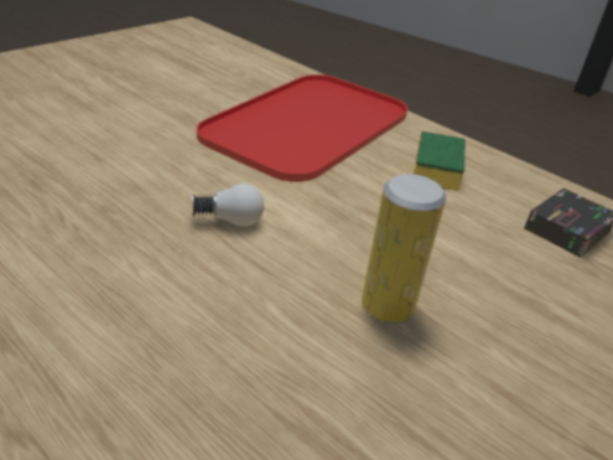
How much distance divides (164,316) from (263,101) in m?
0.489

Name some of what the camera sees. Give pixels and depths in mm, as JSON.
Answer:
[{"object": "sponge", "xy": [441, 159], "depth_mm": 762}, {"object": "box", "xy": [571, 222], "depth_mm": 675}, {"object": "bulb", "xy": [232, 205], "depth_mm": 630}, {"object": "can", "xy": [401, 247], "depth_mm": 497}]

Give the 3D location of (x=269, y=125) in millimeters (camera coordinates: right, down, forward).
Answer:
(-53, -149, 861)

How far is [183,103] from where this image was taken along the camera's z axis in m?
0.904

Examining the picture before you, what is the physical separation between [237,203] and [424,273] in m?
0.216

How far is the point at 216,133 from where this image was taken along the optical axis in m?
0.828

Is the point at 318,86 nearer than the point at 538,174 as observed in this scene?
No

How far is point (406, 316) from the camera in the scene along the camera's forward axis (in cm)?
54.8

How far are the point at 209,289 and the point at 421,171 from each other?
0.332 meters

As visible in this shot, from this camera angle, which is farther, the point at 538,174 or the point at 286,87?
the point at 286,87

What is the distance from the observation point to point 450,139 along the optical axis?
811 mm

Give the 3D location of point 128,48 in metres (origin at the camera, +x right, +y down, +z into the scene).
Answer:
(-0.316, -0.320, 1.066)

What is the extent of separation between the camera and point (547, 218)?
67.8 centimetres

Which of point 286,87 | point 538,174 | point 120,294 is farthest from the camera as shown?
point 286,87

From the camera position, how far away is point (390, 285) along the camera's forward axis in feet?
1.715

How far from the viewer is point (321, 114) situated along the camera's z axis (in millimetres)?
908

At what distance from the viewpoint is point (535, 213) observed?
0.687 meters

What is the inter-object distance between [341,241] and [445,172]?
18.8 centimetres
